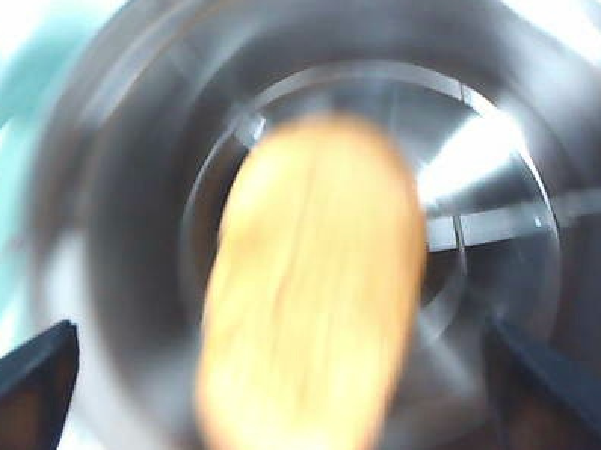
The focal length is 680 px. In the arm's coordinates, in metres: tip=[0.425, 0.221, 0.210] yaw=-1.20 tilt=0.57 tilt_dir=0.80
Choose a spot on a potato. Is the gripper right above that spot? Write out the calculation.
Potato: pixel (311, 304)
Where the gripper would land: (320, 328)
Error right in the image: about -0.002 m
Error up in the image: about 0.005 m
Image right, in the arm's axes = (cos(yaw), sin(yaw)) = (cos(-1.20), sin(-1.20)) = (0.362, -0.932)
Image up, in the arm's axes = (-sin(yaw), cos(yaw)) = (0.932, 0.362)
Move = error right * image right + error up * image up = -0.002 * (0.362, -0.932) + 0.005 * (0.932, 0.362) = (0.004, 0.004) m
Target = tip + move = (0.425, 0.221) + (0.004, 0.004) = (0.429, 0.225) m
Distance to move = sqrt(0.004^2 + 0.004^2) = 0.006 m
Lined up (within 0.02 m)? 0.006 < 0.02, so yes
